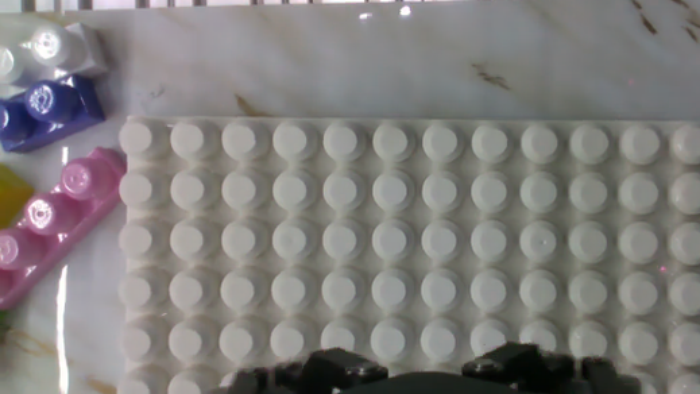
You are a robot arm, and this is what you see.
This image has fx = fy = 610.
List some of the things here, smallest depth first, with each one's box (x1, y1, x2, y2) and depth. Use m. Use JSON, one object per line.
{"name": "pink toy brick", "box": [0, 148, 127, 309], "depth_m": 0.385}
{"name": "blue toy brick", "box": [0, 74, 105, 152], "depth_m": 0.386}
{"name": "white toy brick", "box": [30, 23, 107, 77], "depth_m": 0.396}
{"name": "yellow toy brick", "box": [0, 163, 34, 228], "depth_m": 0.408}

